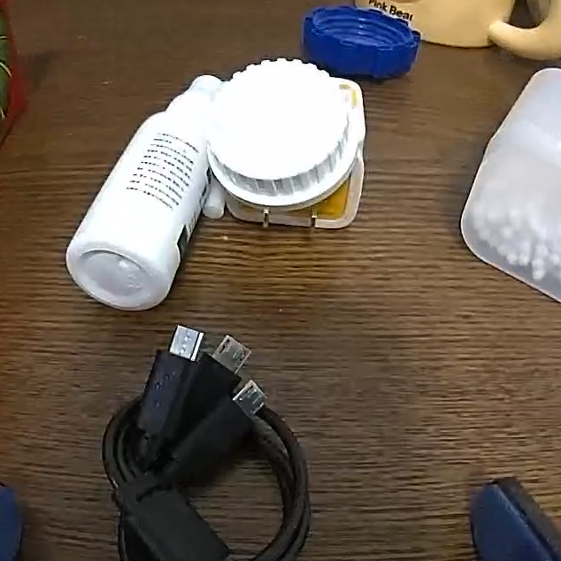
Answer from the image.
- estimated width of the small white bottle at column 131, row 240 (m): 0.027
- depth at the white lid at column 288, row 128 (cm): 12.7
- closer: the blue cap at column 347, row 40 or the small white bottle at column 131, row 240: small white bottle
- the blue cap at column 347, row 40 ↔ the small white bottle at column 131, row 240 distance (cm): 14.6
